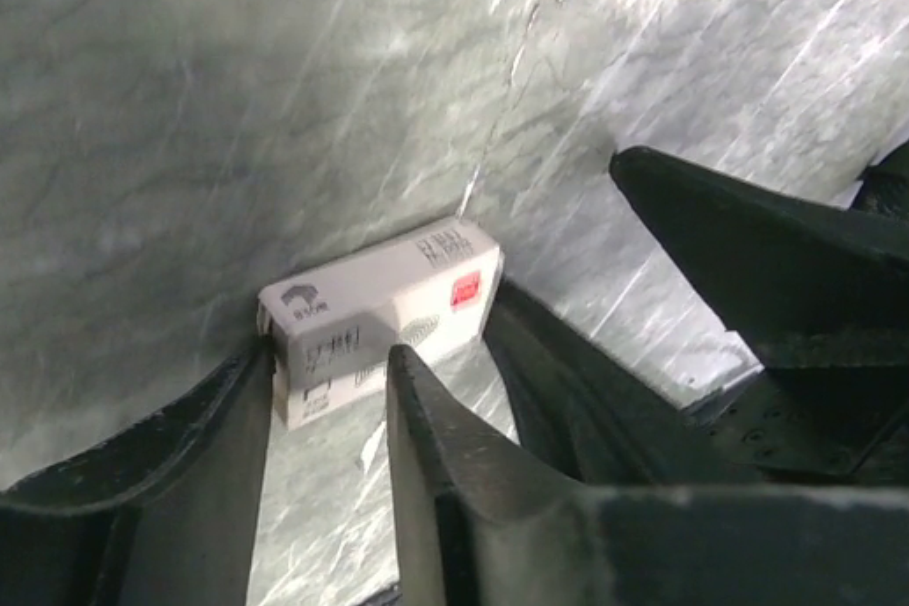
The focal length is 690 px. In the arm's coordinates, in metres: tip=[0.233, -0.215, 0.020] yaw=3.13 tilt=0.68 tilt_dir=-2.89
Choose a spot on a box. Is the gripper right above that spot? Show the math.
Box: at (419, 290)
Spot straight below the gripper: (329, 354)
Offset right in the image ≈ 0.020 m
Offset up in the image ≈ 0.011 m
Image right, in the arm's axes = (cos(yaw), sin(yaw)) = (cos(3.13), sin(3.13)) = (-1.000, 0.012)
Image up, in the arm's axes = (-sin(yaw), cos(yaw)) = (-0.012, -1.000)
Move = offset right × image right + offset up × image up = 0.020 × (-1.000, 0.012) + 0.011 × (-0.012, -1.000) = (-0.020, -0.011) m
Target = tip + move = (0.233, -0.215) + (-0.020, -0.011) = (0.213, -0.226) m
Length of the move = √((-0.020)² + (-0.011)²) = 0.023 m
Lined up (within 0.02 m)? 0.023 ≥ 0.02, so no
